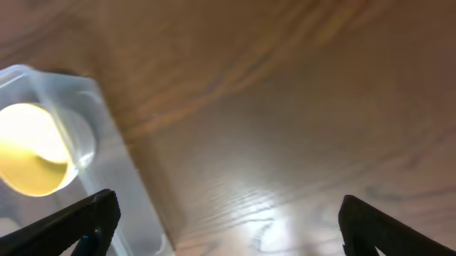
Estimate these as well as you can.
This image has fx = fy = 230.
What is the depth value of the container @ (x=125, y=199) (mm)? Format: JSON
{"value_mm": 350}
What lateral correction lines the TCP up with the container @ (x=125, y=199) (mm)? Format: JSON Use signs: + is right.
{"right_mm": -154}
